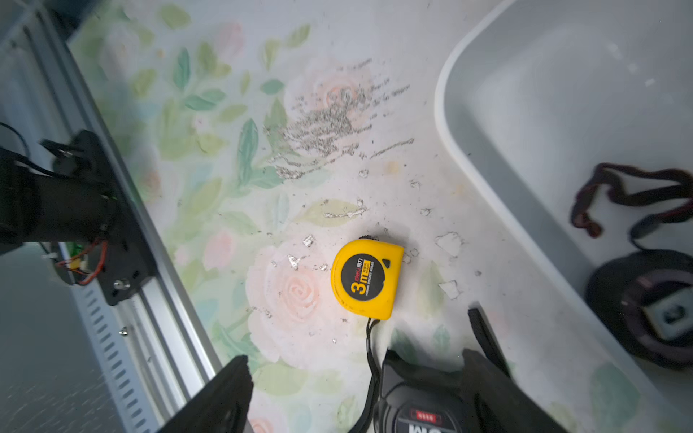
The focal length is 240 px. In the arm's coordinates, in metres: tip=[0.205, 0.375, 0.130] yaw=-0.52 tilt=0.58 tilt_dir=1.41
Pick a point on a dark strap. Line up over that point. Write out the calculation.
Dark strap: pixel (630, 195)
Where the gripper would land: (380, 304)
Gap right in the image ≈ 0.179 m
Gap up in the image ≈ 0.078 m
Image right, in the arm's axes = (cos(yaw), sin(yaw)) = (cos(-0.52), sin(-0.52)) = (0.868, -0.497)
Image up, in the arm's axes = (-sin(yaw), cos(yaw)) = (0.497, 0.868)
Move = gap right * image right + gap up * image up = 0.179 * (0.868, -0.497) + 0.078 * (0.497, 0.868) = (0.194, -0.021) m
New position = tip + move = (0.205, 0.375) + (0.194, -0.021) = (0.399, 0.354) m
Distance to move = sqrt(0.194^2 + (-0.021)^2) = 0.195 m
Lined up before the move (within 0.02 m)? 0.195 >= 0.02, so no
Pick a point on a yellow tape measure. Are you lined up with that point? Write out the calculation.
Yellow tape measure: pixel (366, 279)
Where the gripper would land: (380, 304)
Gap right in the image ≈ -0.010 m
Gap up in the image ≈ 0.018 m
Image right, in the arm's axes = (cos(yaw), sin(yaw)) = (cos(-0.52), sin(-0.52)) = (0.868, -0.497)
Image up, in the arm's axes = (-sin(yaw), cos(yaw)) = (0.497, 0.868)
Move = gap right * image right + gap up * image up = -0.010 * (0.868, -0.497) + 0.018 * (0.497, 0.868) = (0.000, 0.021) m
New position = tip + move = (0.205, 0.375) + (0.000, 0.021) = (0.205, 0.396) m
Distance to move = sqrt(0.000^2 + 0.021^2) = 0.021 m
Lined up (within 0.02 m)? 0.021 >= 0.02, so no
